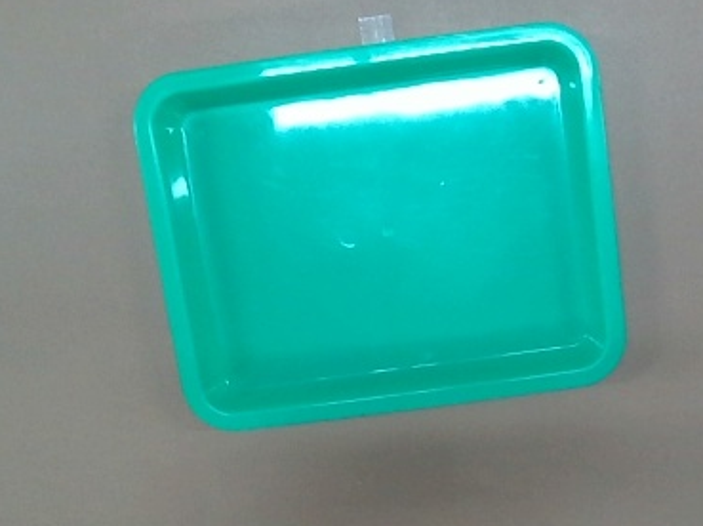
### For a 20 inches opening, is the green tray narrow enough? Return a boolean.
True

